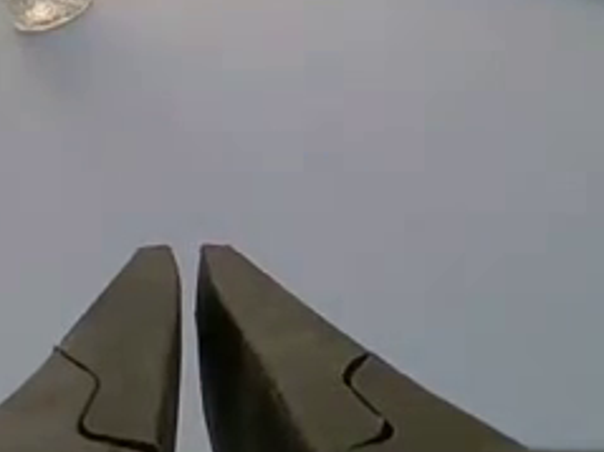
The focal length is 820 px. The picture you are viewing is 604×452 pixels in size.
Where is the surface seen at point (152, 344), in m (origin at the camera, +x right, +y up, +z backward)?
(-0.014, -0.011, -0.075)

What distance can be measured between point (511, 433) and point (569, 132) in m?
0.134

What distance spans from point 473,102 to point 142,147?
0.144 metres

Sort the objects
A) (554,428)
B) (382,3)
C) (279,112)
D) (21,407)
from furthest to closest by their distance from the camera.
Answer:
1. (382,3)
2. (279,112)
3. (554,428)
4. (21,407)

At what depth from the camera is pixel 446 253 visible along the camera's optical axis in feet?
0.958

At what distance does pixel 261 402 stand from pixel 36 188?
315mm

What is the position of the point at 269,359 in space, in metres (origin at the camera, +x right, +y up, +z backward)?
(-0.003, -0.012, -0.075)

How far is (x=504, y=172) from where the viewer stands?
318 millimetres

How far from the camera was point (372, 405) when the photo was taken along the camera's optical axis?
69 millimetres

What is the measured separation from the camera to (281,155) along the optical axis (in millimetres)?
349

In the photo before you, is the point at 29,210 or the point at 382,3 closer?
the point at 29,210

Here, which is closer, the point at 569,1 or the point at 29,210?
the point at 29,210

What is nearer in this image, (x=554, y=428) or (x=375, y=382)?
(x=375, y=382)

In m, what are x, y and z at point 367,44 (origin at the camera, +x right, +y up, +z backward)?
(0.030, 0.088, -0.406)

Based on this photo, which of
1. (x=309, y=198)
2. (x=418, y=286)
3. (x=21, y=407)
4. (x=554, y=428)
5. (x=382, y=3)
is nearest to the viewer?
(x=21, y=407)

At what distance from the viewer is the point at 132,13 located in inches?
19.13

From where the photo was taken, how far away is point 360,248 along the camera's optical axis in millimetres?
300

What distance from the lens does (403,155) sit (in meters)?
0.336

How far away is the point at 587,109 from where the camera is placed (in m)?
0.338

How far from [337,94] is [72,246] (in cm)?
13.8

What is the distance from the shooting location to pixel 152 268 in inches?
3.67

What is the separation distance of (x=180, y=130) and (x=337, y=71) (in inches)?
3.09

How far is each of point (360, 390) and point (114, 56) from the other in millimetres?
407
